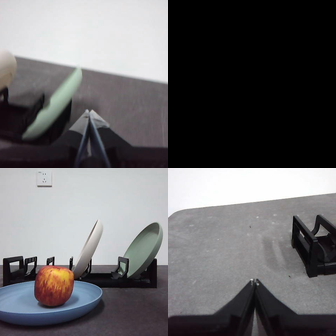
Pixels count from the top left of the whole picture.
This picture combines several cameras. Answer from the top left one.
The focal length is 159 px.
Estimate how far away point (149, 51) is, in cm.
72.3
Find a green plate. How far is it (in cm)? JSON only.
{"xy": [52, 104], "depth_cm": 26.6}
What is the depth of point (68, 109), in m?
0.403
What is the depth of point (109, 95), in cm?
60.2
